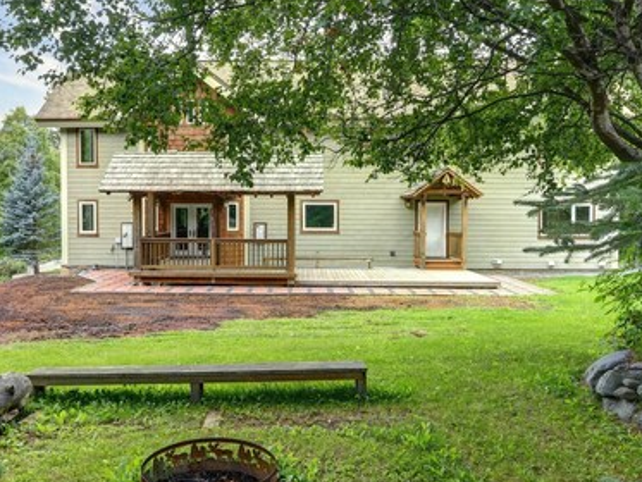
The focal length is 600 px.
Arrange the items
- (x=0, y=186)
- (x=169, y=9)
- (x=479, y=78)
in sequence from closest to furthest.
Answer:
(x=169, y=9) → (x=479, y=78) → (x=0, y=186)

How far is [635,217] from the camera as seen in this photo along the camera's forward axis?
2.48 m

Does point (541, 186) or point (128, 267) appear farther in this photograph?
point (128, 267)

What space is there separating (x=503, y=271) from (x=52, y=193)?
22.7m

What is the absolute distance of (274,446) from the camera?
5024 millimetres

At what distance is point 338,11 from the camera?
6019mm

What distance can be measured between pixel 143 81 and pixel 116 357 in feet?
14.2

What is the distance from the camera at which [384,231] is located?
22.6 m

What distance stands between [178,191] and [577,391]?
12963 millimetres

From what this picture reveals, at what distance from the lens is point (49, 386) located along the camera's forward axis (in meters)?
6.31

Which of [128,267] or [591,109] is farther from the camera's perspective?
[128,267]

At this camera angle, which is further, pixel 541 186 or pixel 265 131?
pixel 541 186

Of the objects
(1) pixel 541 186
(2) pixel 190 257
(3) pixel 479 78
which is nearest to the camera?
(3) pixel 479 78

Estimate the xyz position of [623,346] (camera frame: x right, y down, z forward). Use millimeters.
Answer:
(3619, 1279, 7296)

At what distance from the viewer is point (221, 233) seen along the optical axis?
21336mm

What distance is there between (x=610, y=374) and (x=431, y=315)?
6127 millimetres

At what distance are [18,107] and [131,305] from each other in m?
39.0

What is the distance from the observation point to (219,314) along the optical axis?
1237cm

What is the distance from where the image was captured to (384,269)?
2173cm

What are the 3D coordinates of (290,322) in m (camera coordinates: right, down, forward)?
(-0.60, 1.56, 11.26)

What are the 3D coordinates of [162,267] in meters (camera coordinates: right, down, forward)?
(-4.66, 0.79, 17.25)

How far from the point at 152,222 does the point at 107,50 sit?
1219 cm

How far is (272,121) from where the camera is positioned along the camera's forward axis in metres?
6.87
